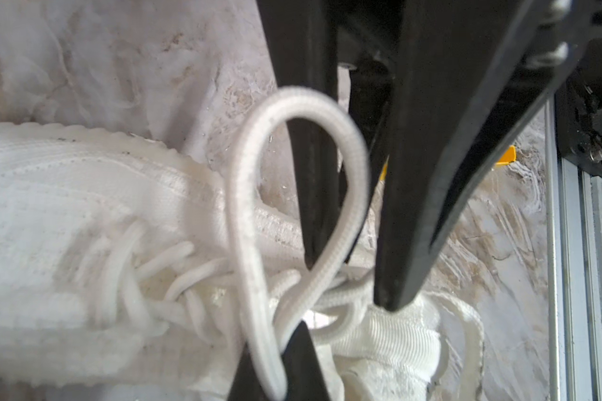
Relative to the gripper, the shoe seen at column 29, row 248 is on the left.
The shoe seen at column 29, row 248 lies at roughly 9.5 centimetres from the camera.
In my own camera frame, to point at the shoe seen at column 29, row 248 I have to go up.
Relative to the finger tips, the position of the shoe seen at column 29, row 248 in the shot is higher.
